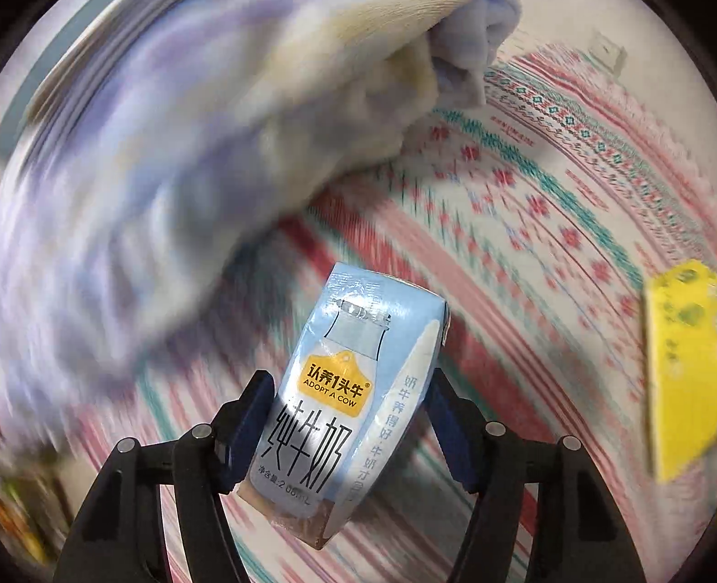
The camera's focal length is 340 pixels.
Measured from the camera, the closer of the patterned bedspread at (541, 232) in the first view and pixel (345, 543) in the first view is pixel (345, 543) in the first view.
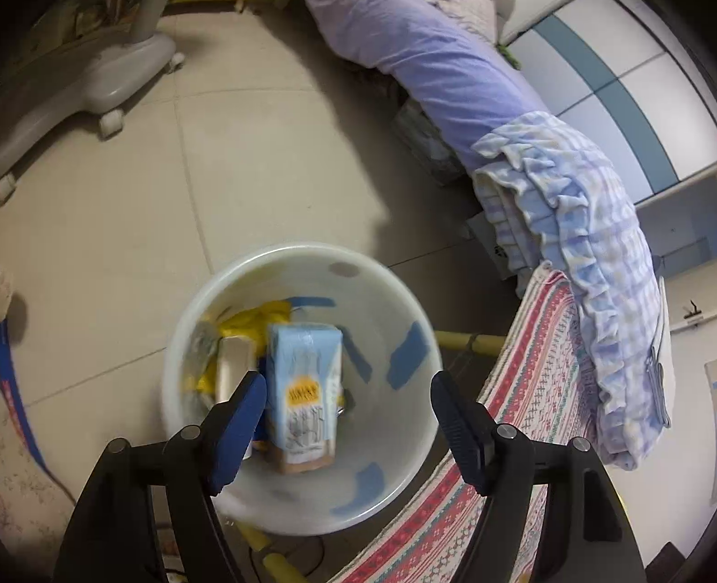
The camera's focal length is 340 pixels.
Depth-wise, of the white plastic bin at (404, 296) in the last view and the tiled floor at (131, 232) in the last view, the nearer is the white plastic bin.
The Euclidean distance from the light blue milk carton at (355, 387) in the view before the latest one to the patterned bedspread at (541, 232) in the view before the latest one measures 0.143m.
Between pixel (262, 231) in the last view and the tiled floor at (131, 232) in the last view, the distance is 0.252m.
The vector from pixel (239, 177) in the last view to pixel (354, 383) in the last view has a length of 0.464m.
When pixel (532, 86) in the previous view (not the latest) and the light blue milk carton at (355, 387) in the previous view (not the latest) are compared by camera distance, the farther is pixel (532, 86) in the previous view (not the latest).
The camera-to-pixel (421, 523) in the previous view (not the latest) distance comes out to 0.112m.
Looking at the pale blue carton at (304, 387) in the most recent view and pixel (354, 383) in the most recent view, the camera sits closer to the pale blue carton at (304, 387) in the most recent view.
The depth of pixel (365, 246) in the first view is 0.165m.
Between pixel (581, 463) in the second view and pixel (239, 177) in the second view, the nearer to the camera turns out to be pixel (581, 463) in the second view.
